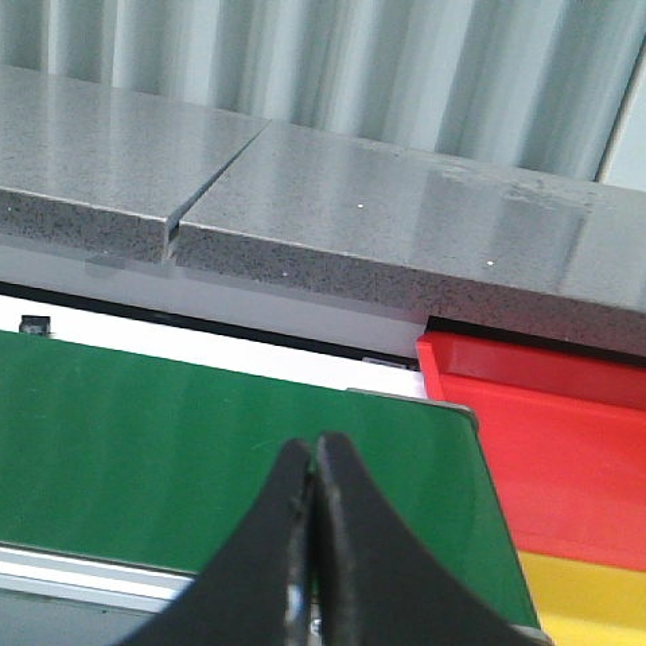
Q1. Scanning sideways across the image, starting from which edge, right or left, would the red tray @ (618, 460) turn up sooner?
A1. right

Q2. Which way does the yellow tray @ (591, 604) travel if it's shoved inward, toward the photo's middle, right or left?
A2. left

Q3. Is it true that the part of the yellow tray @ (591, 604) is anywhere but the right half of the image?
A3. no

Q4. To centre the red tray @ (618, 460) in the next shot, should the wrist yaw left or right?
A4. right

